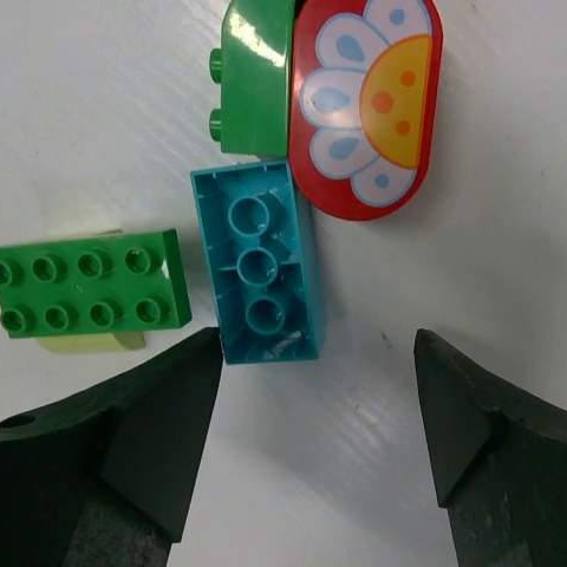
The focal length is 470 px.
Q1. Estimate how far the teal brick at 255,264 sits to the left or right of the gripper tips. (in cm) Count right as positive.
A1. -1.9

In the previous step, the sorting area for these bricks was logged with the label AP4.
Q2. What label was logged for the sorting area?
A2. The sorting area was logged as AP4.

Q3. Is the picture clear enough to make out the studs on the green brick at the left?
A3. Yes, the studs are easy to make out, though the picture is slightly soft.

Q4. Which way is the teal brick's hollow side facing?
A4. Up, towards the camera

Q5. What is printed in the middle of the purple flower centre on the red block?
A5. The flower's centre is not purple but yellow-orange, and it has orange spots on it.

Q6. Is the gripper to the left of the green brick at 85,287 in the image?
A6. no

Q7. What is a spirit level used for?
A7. It is used to check whether a surface is level or upright.

